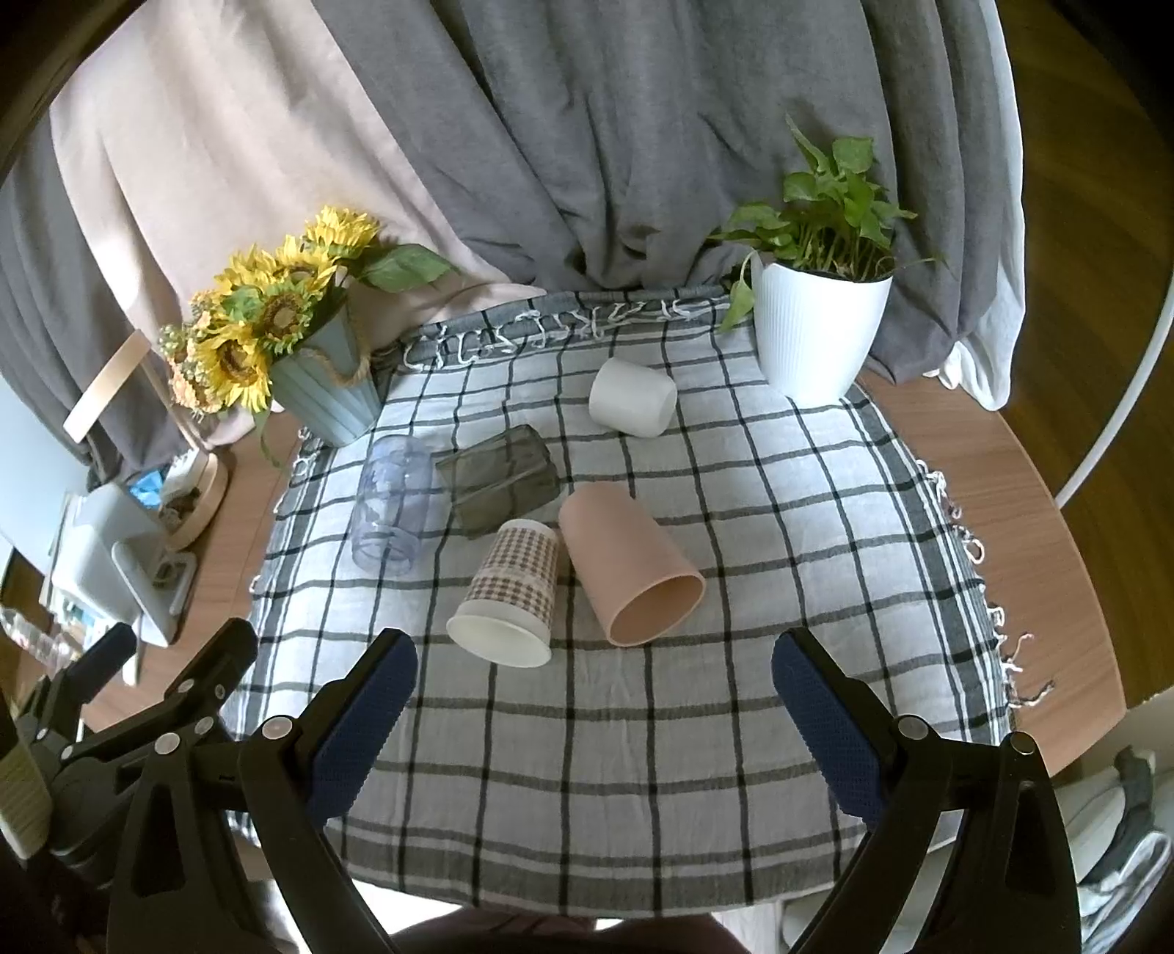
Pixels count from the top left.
### Hit the white planter from its left side, as seen in the image: would it move toward the picture's middle?
no

### After a horizontal mirror of the image, is the white potted plant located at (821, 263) found to the right or left of the paper cup located at (503, 617)?
left

### If the camera image is displayed rotated a half-turn, which side, left or right, would the white potted plant be on relative to the white cup located at (633, 398)?
left

### Does `assert z(the paper cup located at (503, 617)) <= z(the white cup located at (633, 398))` pass, with z the distance along the camera's optical axis?
yes

### The arm must reach the paper cup located at (503, 617), starting from the white planter; which direction across the image is that, right or left?
left

